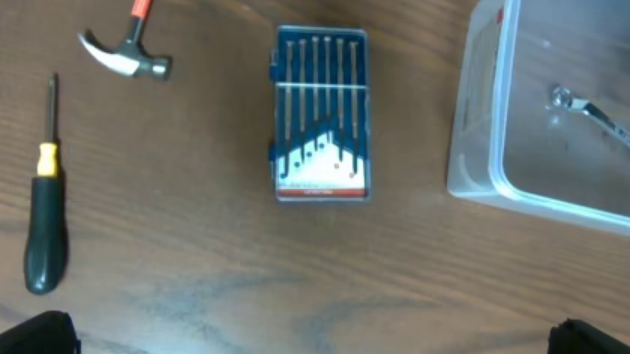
camera-to-container located at (492, 113) distance:
28.7 centimetres
real distance the hammer located at (140, 6) to the container located at (492, 113):
25.8 centimetres
estimated depth of the hammer located at (140, 6):
35.5 centimetres
est. distance the point at (92, 99) to the black-handled screwdriver located at (47, 222):
9.2 centimetres
Euclidean distance the point at (561, 57) to the point at (30, 216):
42.4 centimetres
estimated depth of the point at (396, 165):
37.4 centimetres
the black-handled screwdriver located at (47, 222) camera depth:
31.9 centimetres
sensor-to-point at (38, 284) distance:
31.1 centimetres
